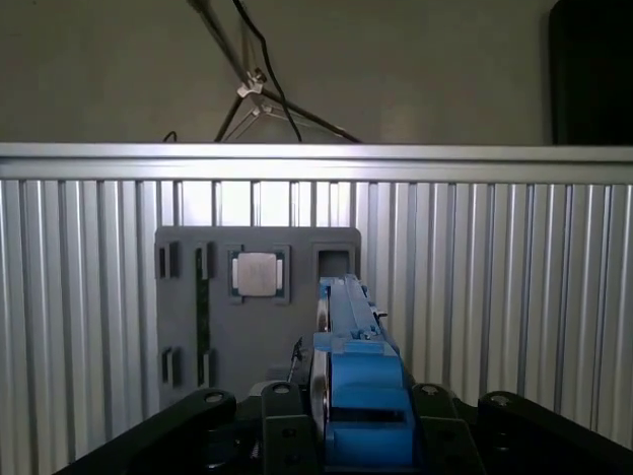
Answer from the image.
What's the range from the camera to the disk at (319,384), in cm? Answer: ~11 cm
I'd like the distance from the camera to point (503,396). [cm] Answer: ~10 cm
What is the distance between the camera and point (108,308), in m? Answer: ~0.41 m
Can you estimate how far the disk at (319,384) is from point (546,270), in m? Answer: ~0.38 m
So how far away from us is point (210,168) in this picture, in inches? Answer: ~16 in
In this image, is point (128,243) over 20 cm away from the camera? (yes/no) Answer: yes
